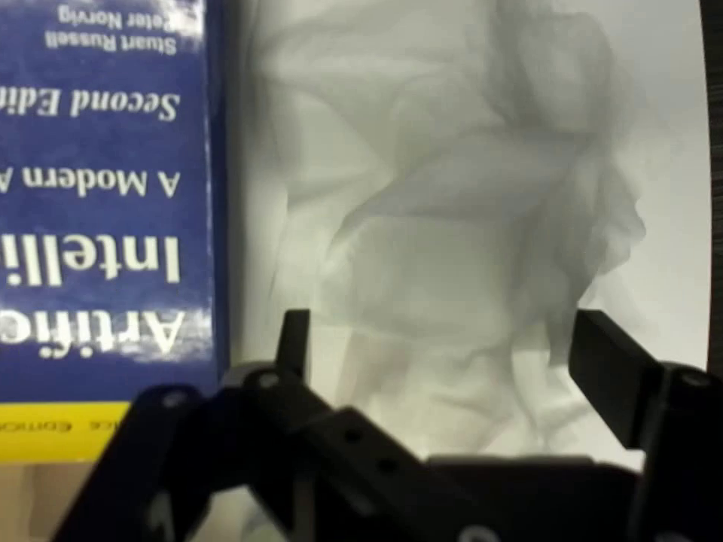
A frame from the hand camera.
> Can you tell how far the point at [325, 370] is from the camera? In inches, please. Leave out the unit.
9.1
> Which is the more faraway one, the point at [96, 351] or the point at [626, 318]?
point at [626, 318]
> I need to know which of the point at [538, 72] and the point at [15, 190] is farther from the camera.
point at [538, 72]
> Who's farther from the camera here, the point at [693, 196] or the point at [425, 35]?
point at [693, 196]
